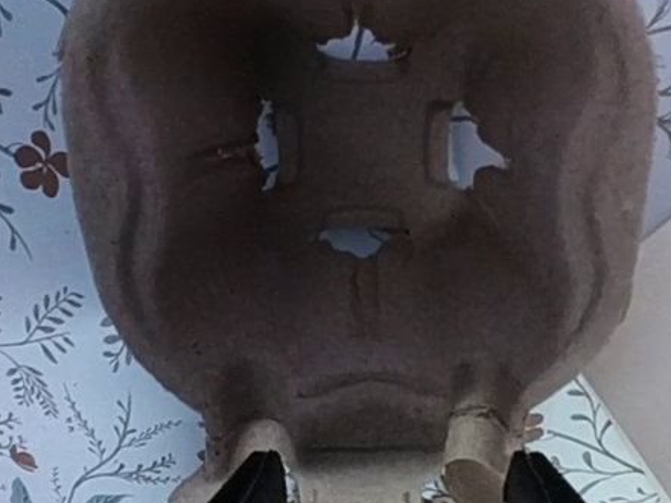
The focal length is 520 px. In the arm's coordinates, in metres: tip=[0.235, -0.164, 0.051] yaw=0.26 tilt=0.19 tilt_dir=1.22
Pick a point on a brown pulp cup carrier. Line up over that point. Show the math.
Brown pulp cup carrier: at (362, 145)
Where the gripper would land: (391, 441)
Offset right in the picture ≈ -0.003 m
Offset up in the picture ≈ 0.058 m
Picture right, in the arm's axes = (cos(yaw), sin(yaw)) = (cos(0.26), sin(0.26)) = (0.966, 0.257)
Picture up, in the arm's axes = (-sin(yaw), cos(yaw)) = (-0.257, 0.966)
Move = offset right × picture right + offset up × picture up = -0.003 × (0.966, 0.257) + 0.058 × (-0.257, 0.966) = (-0.018, 0.055) m
New position = tip + move = (0.235, -0.164) + (-0.018, 0.055) = (0.217, -0.109) m
Distance to move = √((-0.018)² + 0.055²) = 0.058 m
Lined up before moving (within 0.02 m)? 0.058 ≥ 0.02, so no
